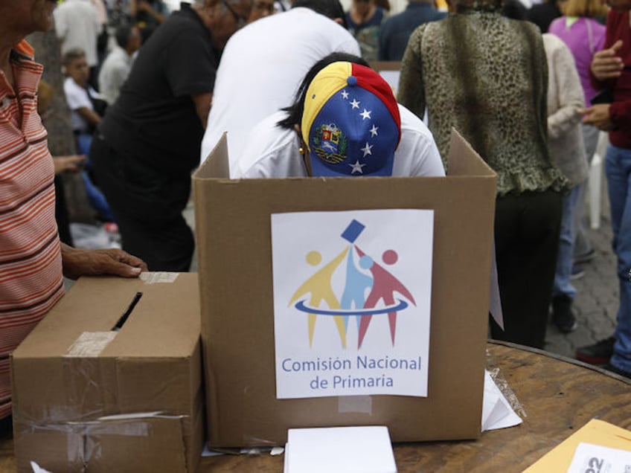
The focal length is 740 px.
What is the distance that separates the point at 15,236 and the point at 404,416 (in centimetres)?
74

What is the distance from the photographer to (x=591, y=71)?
9.62ft

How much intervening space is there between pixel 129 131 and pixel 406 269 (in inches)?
91.8

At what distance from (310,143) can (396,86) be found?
1972 mm

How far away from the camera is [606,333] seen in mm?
3727

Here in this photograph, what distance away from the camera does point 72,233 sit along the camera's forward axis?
4863 mm

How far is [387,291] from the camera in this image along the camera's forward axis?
3.83ft

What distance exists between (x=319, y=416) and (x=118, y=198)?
233cm

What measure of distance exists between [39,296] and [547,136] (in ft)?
6.33

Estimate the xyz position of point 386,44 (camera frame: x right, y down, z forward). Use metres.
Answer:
(0.41, -1.12, 4.29)

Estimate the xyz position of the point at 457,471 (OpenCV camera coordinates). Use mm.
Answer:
(230, 380, 1189)

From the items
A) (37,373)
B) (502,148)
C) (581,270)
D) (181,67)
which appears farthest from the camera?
(581,270)

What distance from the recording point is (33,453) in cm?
116

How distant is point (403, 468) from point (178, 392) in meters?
0.39

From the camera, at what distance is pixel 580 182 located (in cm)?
353

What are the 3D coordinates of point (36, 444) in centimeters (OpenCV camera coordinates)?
(-44, 33, 115)

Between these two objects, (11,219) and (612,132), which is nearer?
(11,219)

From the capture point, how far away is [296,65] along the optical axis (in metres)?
2.44

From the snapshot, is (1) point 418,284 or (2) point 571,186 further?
(2) point 571,186

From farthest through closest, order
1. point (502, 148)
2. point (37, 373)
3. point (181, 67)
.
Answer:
point (181, 67) → point (502, 148) → point (37, 373)

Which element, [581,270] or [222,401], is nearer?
[222,401]

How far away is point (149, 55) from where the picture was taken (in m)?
3.10

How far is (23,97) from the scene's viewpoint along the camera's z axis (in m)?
1.36
